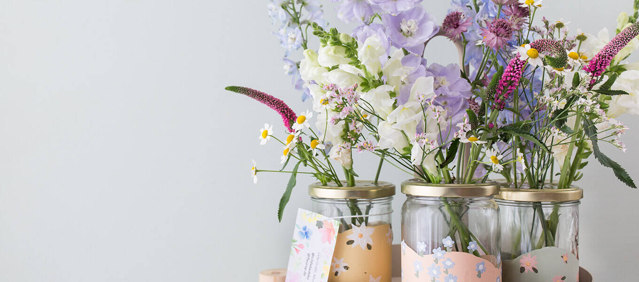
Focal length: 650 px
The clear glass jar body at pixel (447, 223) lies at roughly 22.4 inches from the camera.
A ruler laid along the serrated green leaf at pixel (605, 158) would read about 2.9 inches.
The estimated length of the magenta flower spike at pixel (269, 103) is 2.9 inches.
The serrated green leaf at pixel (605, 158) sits 22.7 inches from the camera.
